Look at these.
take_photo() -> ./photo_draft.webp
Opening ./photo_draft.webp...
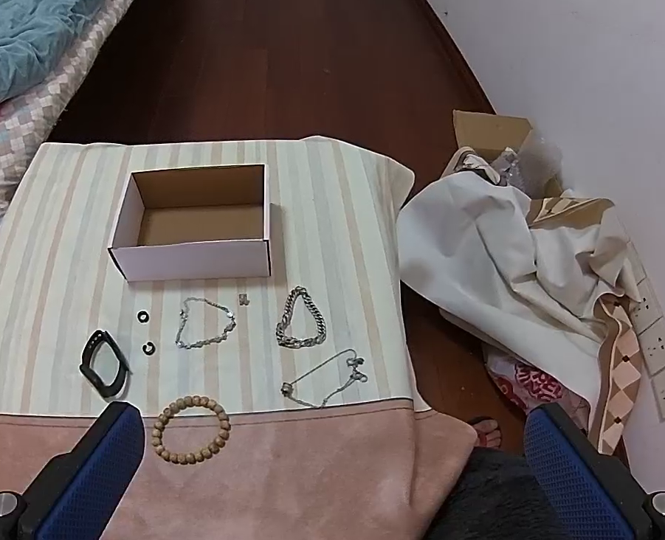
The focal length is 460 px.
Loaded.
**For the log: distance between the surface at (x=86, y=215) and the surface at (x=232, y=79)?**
It comes to 114.1 cm.

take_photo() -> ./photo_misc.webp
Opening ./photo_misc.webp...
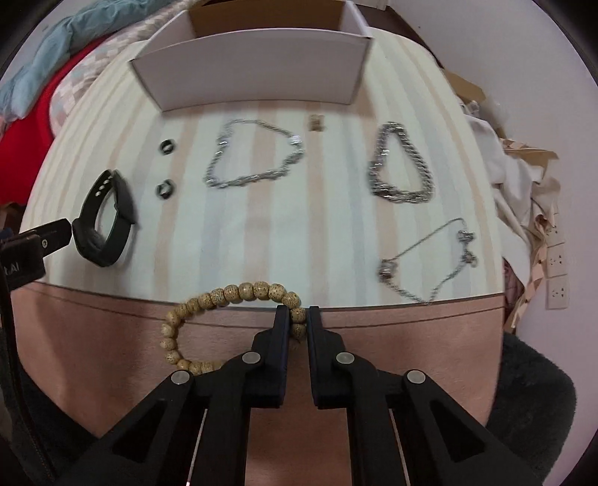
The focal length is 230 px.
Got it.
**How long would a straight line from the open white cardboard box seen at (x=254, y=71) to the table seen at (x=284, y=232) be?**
Roughly 13.0 cm.

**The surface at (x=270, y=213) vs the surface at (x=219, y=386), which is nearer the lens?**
The surface at (x=219, y=386) is in front.

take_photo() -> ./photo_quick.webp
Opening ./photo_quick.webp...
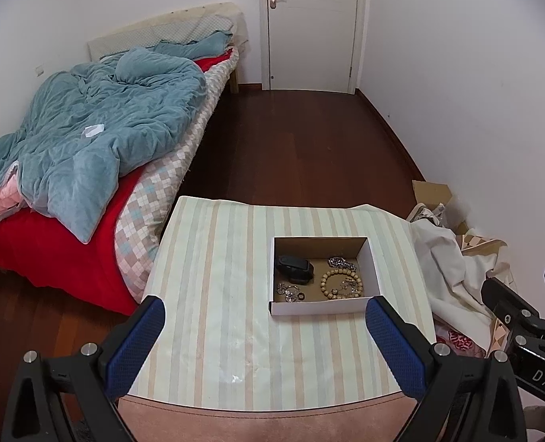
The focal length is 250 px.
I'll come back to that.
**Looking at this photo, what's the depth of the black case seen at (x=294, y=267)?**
The camera is 41.3 cm from the black case seen at (x=294, y=267).

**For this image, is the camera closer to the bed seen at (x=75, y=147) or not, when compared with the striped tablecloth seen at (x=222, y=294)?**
No

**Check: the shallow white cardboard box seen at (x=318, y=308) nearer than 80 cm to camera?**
Yes

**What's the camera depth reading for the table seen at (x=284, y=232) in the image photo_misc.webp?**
Somewhere near 14.1 cm.

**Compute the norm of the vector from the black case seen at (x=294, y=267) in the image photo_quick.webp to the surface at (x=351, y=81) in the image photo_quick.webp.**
237.6 cm

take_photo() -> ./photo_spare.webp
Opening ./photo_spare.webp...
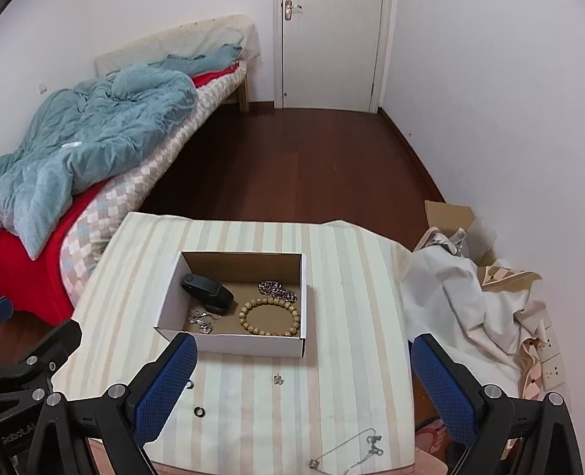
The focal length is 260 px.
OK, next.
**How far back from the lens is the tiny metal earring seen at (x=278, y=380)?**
Estimated at 29.5 cm.

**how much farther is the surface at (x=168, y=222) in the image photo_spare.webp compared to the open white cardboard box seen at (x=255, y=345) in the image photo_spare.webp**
It's 21.8 cm farther away.

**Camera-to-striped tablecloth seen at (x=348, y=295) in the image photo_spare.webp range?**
Looks like 38.1 cm.

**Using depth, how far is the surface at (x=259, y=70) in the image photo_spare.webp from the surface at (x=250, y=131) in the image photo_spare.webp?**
roughly 67.7 cm

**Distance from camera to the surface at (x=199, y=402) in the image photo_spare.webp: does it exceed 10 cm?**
Yes

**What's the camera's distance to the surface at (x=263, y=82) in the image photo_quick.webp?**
The surface at (x=263, y=82) in the image photo_quick.webp sits about 214.4 cm away.

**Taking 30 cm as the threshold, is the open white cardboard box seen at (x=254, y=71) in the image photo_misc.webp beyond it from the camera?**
No

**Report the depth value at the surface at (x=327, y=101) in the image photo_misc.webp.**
Maybe 16.6 cm.

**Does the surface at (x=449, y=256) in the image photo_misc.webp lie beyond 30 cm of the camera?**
No

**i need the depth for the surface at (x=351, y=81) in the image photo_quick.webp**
209.3 cm.

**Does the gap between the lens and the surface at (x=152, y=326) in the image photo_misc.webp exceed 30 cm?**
No

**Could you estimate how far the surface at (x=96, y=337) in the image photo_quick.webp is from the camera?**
Somewhere near 72.2 cm.

